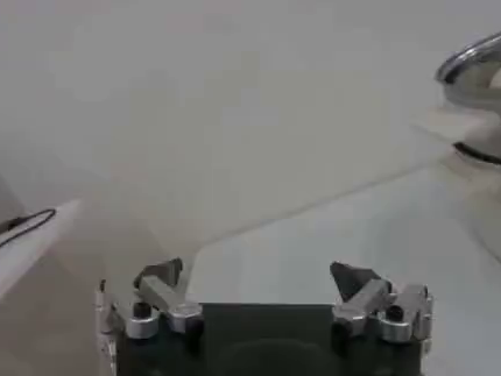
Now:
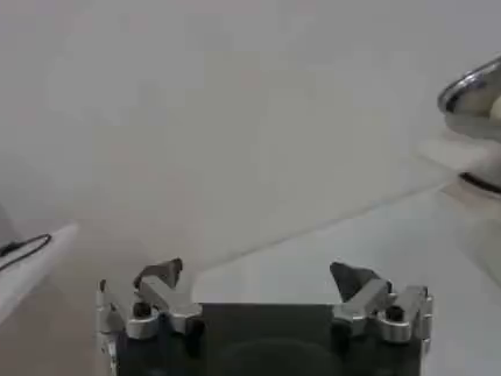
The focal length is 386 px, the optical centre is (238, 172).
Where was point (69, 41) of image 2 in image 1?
[70, 16]
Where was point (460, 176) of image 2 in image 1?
[454, 146]
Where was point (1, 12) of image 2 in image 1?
out of view
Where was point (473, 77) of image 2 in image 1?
[474, 51]
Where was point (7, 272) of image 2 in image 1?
[14, 244]
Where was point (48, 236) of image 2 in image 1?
[52, 211]
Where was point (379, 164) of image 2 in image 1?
[379, 141]
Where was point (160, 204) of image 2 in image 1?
[162, 180]
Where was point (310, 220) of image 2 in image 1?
[310, 197]
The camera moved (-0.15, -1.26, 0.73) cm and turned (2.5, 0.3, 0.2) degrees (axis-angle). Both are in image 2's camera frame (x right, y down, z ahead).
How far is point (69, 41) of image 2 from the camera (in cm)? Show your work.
In image 1: (70, 16)
Lens distortion: small
Without the rotation = (70, 16) rotated by (-2.5, -0.3, -0.2) degrees = (70, 36)
Shift in y = 36 - 41 = -5 px, too small to triangulate
Estimated depth ≈ 67.0 cm
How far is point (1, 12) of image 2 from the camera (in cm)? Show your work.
In image 1: out of view, so can't triangulate
Estimated depth ≈ 66.2 cm
